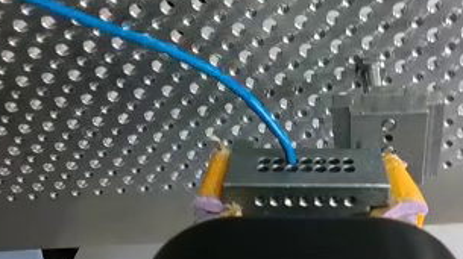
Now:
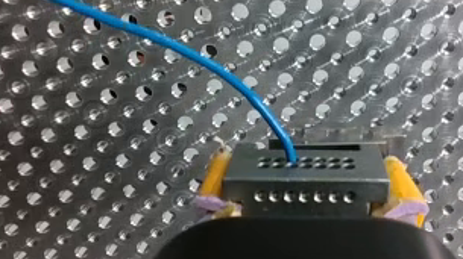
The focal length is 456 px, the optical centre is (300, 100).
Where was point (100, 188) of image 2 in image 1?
[177, 109]
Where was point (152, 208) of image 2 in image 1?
[222, 124]
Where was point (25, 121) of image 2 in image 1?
[108, 58]
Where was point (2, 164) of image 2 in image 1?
[93, 93]
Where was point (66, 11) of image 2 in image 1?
out of view
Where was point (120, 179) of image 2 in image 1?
[193, 102]
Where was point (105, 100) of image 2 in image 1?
[175, 40]
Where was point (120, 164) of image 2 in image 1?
[192, 90]
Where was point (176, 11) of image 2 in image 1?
out of view
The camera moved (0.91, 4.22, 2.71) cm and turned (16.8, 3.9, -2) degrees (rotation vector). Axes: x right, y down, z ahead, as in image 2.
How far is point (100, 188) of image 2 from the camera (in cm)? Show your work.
Match in image 1: (177, 109)
Lens distortion: small
Without the rotation = (177, 109) rotated by (-16.8, -3.9, 2) degrees = (133, 244)
Parallax in y = 244 - 188 = 56 px
Pixels from centre = 244 - 100 = 144 px
Depth = (focal length * move down - pixels from centre * move ahead) / parallax = (456 * 4.22 - 144 * 2.71) / 56 = (1924.32 - 390.24) / 56 = 1534.08 / 56 = 27.4 cm
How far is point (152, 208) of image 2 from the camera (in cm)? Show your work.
Match in image 1: (222, 124)
Lens distortion: small
Without the rotation = (222, 124) rotated by (-16.8, -3.9, 2) degrees = (180, 262)
Parallax in y = 262 - 208 = 54 px
Pixels from centre = 262 - 100 = 162 px
Depth = (focal length * move down - pixels from centre * move ahead) / parallax = (456 * 4.22 - 162 * 2.71) / 54 = (1924.32 - 439.02) / 54 = 1485.3 / 54 = 27.5 cm
